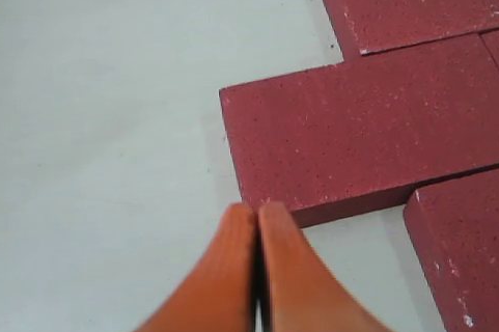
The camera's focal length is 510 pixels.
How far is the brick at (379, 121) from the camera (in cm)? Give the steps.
Real span ≈ 12.7 cm
Edge pixels: (366, 57), (398, 204)
Apparent span = sqrt((398 - 366)^2 + (204 - 57)^2) = 150 px
Distance = focal length * real span / apparent span = 510 * 12.7 / 150 = 43.2 cm
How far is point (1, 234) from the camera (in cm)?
43.0
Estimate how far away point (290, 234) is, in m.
0.098
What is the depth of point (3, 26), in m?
0.543
